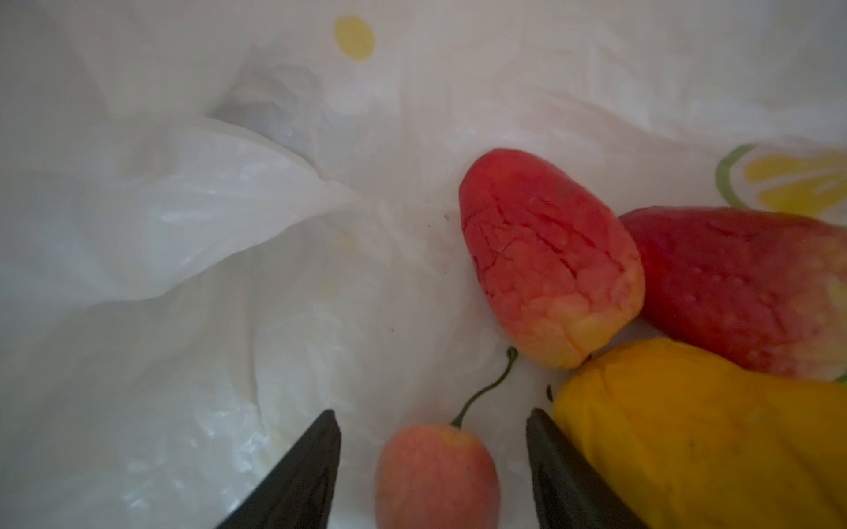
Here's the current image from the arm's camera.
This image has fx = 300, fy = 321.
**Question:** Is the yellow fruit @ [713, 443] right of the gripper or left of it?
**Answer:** Right.

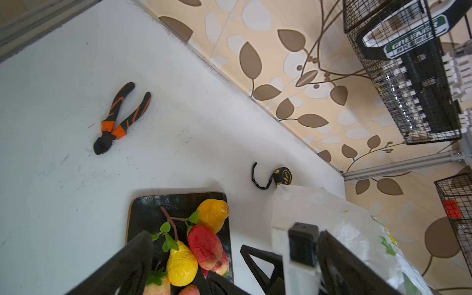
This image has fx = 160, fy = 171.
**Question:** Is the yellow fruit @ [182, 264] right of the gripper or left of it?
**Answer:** Left.

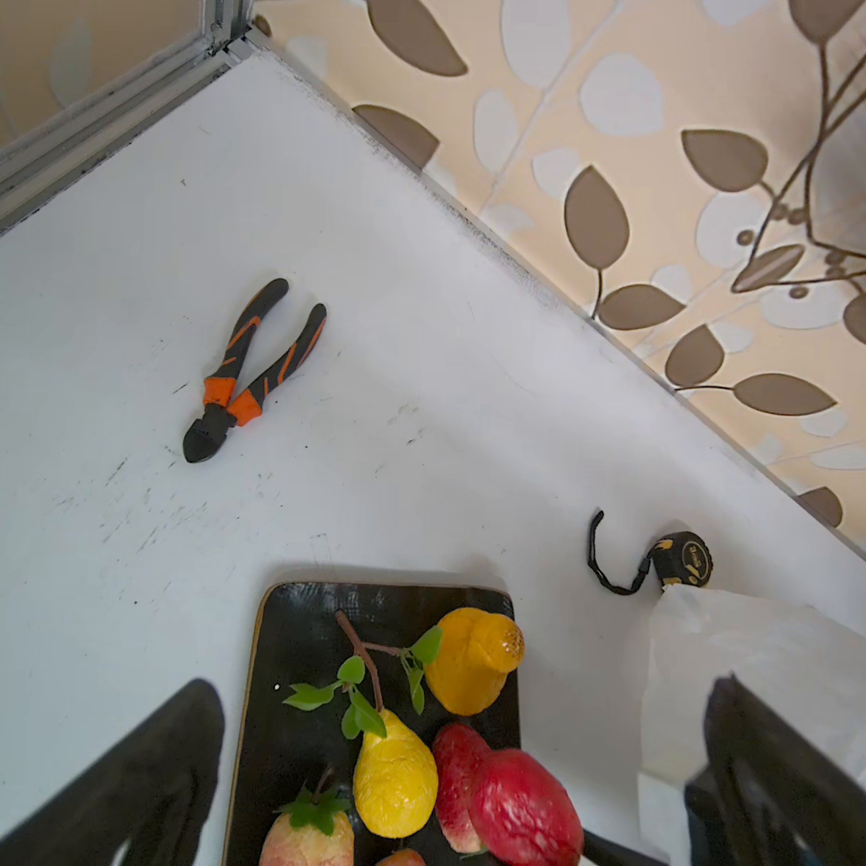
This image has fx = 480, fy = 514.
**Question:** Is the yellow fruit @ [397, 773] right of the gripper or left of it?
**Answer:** Left.

